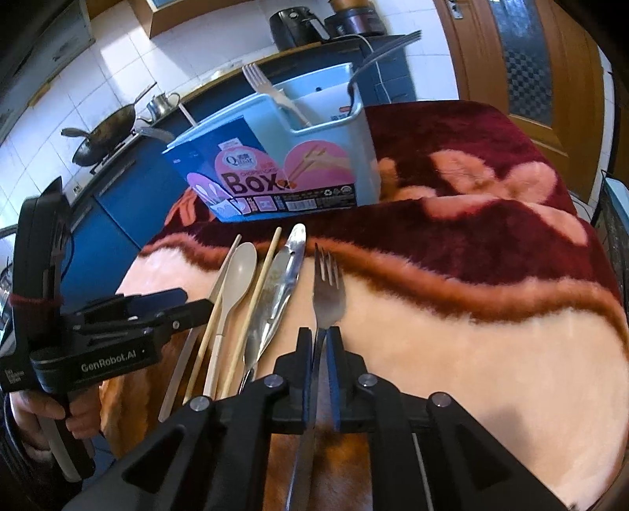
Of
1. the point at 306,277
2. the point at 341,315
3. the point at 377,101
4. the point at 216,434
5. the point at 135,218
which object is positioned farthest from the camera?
the point at 377,101

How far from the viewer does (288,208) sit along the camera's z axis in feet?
0.684

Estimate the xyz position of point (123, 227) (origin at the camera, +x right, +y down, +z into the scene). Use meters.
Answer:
(-0.602, -0.144, 0.569)

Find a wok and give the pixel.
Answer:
(102, 137)

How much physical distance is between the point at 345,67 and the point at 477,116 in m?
0.242

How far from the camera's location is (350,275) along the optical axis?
0.489ft

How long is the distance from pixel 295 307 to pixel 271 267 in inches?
1.66

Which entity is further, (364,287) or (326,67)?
(326,67)

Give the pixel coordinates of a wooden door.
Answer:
(526, 59)

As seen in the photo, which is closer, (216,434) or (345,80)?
(216,434)

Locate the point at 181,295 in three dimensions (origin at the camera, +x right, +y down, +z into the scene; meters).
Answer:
(-0.123, 0.021, 0.197)

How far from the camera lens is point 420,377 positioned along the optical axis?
0.322 ft

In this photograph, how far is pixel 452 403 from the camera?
0.207 feet

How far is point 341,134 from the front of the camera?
0.146m

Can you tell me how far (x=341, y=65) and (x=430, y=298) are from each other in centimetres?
18.6

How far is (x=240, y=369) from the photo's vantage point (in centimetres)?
13.5

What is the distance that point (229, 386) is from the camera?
12.8 cm

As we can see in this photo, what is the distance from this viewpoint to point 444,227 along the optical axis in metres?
0.144

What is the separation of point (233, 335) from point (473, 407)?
0.486 ft
